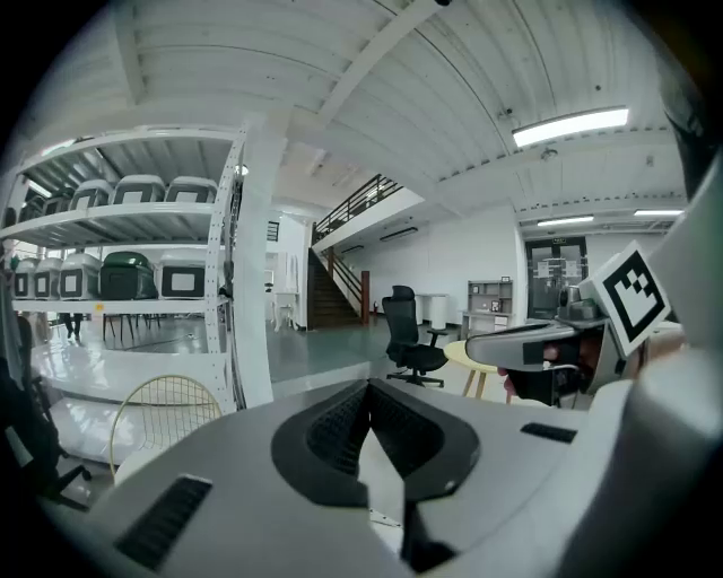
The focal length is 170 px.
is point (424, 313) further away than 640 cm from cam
no
